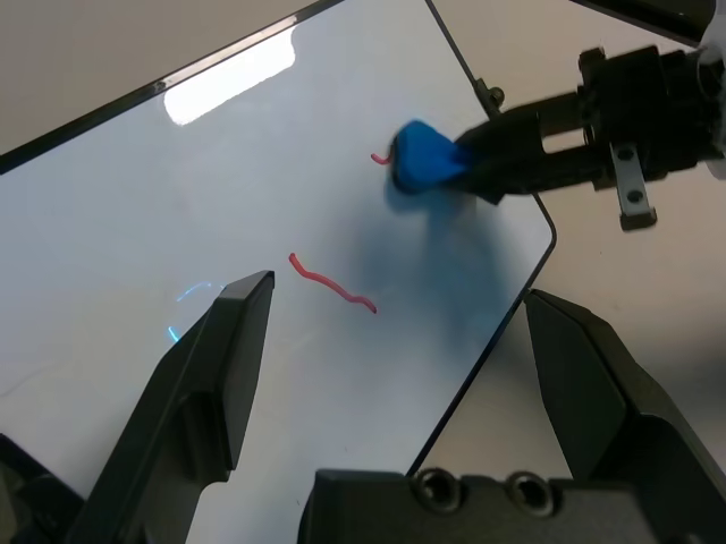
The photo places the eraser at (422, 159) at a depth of 25.5 centimetres.
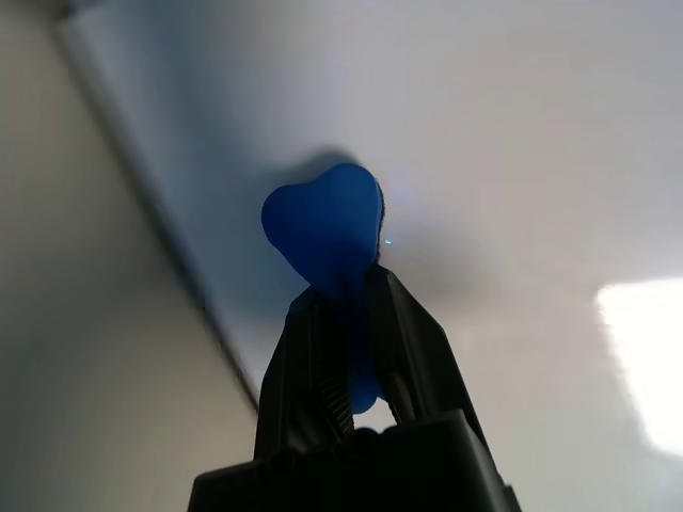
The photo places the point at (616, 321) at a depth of 14.6 centimetres.
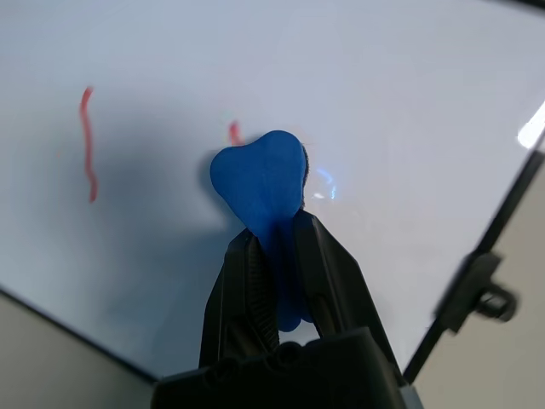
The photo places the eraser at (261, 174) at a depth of 12.5 centimetres.
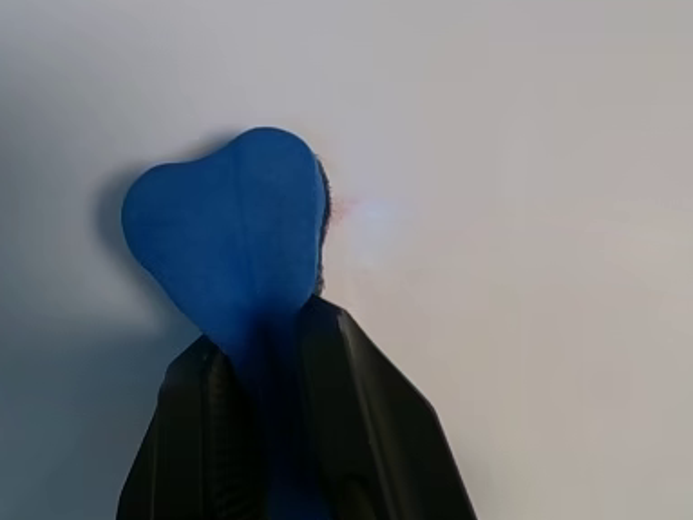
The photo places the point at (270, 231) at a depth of 12.4 centimetres.
